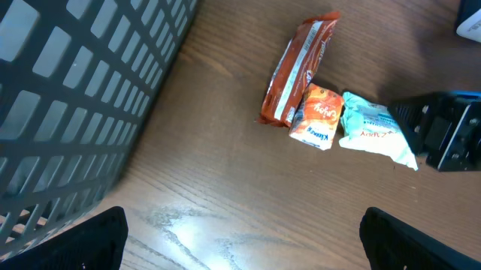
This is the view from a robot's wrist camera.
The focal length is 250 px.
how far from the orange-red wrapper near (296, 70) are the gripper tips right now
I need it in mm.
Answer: 256 mm.
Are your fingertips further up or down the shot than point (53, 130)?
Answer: Down.
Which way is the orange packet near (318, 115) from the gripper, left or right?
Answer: Right.
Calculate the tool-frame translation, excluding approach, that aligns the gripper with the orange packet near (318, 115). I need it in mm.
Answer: 95 mm to the right and 39 mm down.
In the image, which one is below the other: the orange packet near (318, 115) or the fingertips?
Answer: The fingertips.
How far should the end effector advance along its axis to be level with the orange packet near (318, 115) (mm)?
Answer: 215 mm.
